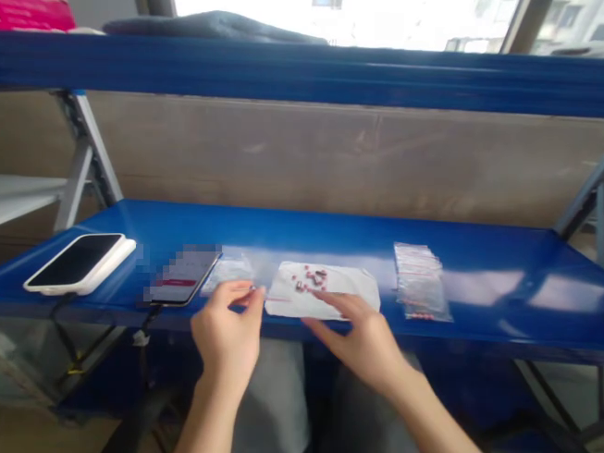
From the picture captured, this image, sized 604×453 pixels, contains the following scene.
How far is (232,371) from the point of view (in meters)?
0.295

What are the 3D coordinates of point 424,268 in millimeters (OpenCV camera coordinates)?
(214, 94, 518)

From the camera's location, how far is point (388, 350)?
12.32 inches

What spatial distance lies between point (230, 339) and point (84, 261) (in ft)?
1.462

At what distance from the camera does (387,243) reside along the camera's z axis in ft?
2.090

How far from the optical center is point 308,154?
0.979 metres

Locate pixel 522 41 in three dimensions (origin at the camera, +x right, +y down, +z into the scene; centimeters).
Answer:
(50.0, -55.7, 57.4)

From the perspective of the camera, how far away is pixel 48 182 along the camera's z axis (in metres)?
0.680

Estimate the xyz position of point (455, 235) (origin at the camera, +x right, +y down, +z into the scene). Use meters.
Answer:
(0.368, 0.027, 0.691)

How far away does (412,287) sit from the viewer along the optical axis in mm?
481

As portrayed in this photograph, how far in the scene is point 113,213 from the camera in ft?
2.596

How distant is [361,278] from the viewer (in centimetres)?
52.0

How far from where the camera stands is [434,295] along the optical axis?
47.2 centimetres
